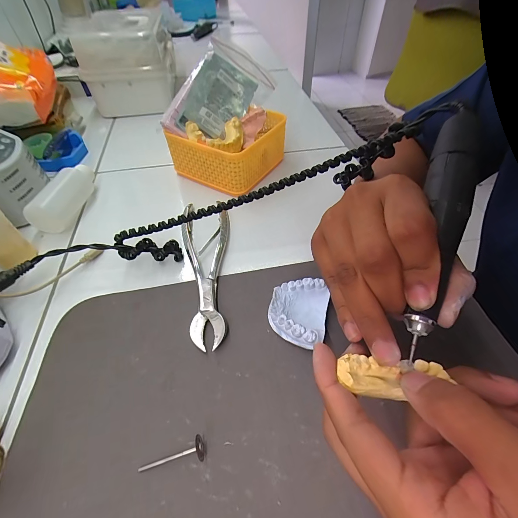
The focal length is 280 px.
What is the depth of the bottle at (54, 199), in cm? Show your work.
Endpoints: (91, 169), (35, 228)
Physical size ≈ 10.2 cm
Apparent size = √((91 - 35)² + (228 - 169)²) = 81 px
Depth = focal length · physical size / apparent size = 280 · 10.2 / 81 = 35.3 cm
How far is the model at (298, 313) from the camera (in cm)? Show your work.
Endpoints: (307, 277), (307, 350)
Physical size ≈ 6.5 cm
Apparent size = 350 - 277 = 73 px
Depth = focal length · physical size / apparent size = 280 · 6.5 / 73 = 24.9 cm
